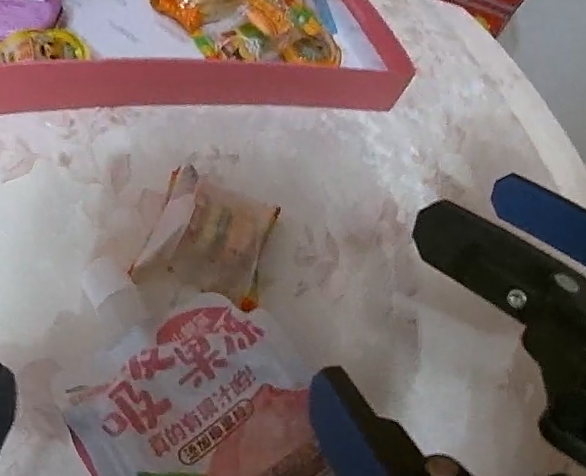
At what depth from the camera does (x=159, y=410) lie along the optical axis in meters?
0.12

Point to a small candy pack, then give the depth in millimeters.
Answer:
[214,233], 163 millimeters

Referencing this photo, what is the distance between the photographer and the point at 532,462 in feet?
0.66

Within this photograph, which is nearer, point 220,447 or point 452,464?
point 452,464

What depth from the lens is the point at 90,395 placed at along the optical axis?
116 millimetres

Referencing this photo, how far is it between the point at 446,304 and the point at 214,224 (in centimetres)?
12.2

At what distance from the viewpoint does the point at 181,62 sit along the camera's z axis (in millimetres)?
181

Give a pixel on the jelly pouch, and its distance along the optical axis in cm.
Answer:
[191,432], 11.5 cm

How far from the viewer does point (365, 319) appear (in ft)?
0.64

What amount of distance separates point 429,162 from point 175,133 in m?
0.15

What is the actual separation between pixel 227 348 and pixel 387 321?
0.290ft

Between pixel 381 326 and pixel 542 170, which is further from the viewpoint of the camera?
pixel 542 170

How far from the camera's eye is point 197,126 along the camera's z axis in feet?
0.68

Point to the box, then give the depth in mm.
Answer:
(130,96), 191 mm

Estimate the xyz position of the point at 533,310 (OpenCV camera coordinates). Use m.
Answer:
(0.059, 0.016, 0.100)

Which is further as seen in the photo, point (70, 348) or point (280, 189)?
point (280, 189)

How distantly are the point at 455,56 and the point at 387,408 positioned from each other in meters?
0.28

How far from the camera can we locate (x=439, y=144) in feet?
0.91

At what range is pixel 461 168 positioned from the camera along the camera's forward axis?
0.899 ft

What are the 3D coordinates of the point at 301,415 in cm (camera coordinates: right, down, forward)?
(0.4, 5.0, 12.7)
